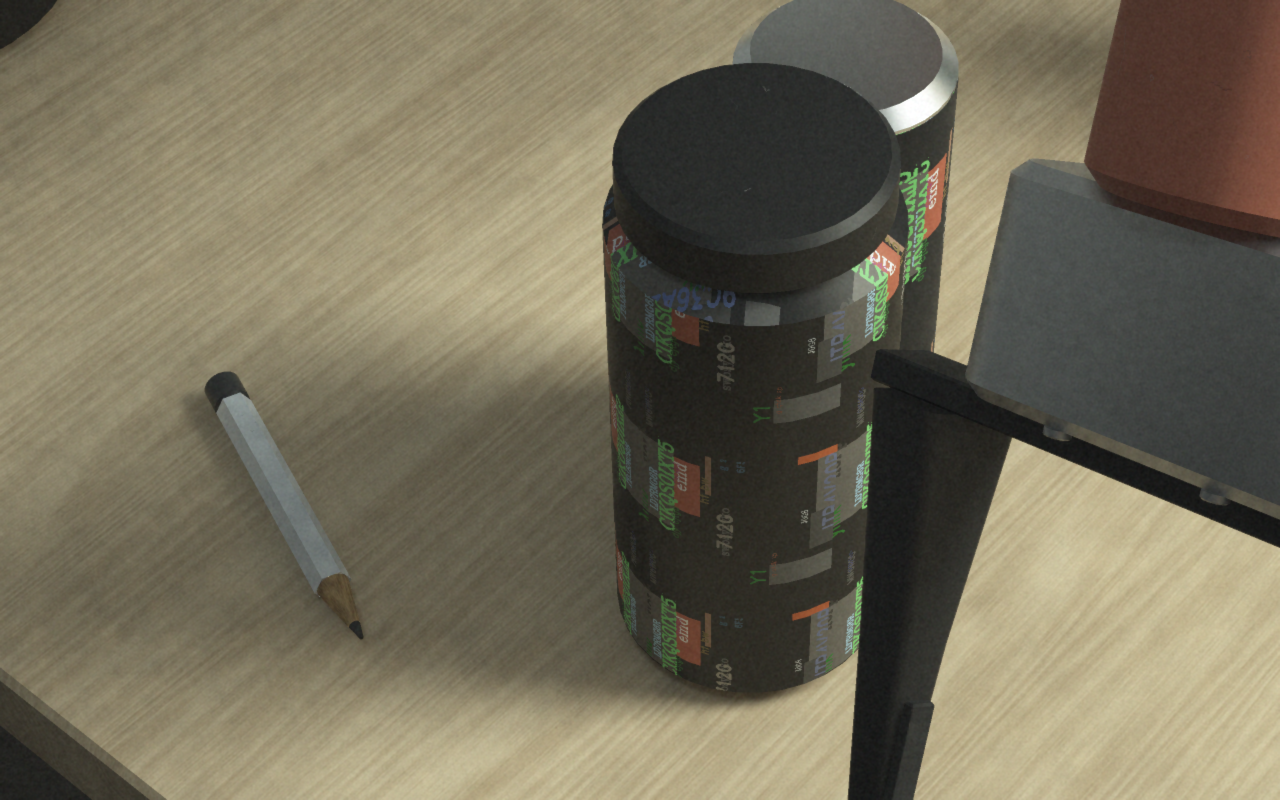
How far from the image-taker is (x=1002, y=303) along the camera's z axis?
435mm

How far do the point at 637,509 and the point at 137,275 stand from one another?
214 mm

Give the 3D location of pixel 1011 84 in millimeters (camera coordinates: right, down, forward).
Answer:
(115, -98, 800)

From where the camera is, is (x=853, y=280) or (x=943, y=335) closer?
(x=853, y=280)

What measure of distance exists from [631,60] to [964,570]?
0.373 meters

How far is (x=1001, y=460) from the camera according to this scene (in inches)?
18.41

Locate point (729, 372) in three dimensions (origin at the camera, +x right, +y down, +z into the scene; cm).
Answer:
(1.9, -0.6, 55.1)

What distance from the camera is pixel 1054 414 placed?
1.399 feet

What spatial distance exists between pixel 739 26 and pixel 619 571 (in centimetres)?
24.8

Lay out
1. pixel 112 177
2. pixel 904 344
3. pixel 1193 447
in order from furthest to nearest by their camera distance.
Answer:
pixel 112 177 → pixel 904 344 → pixel 1193 447

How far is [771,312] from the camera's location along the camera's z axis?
0.540 meters

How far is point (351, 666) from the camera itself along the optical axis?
0.648 metres

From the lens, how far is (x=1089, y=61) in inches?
31.75

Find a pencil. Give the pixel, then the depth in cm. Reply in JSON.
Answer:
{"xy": [283, 496], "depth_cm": 67.5}

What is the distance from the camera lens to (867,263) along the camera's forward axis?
1.796 feet

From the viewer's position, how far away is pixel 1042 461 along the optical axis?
27.21 inches

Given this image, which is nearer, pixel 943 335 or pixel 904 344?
pixel 904 344

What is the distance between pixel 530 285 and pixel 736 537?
173mm
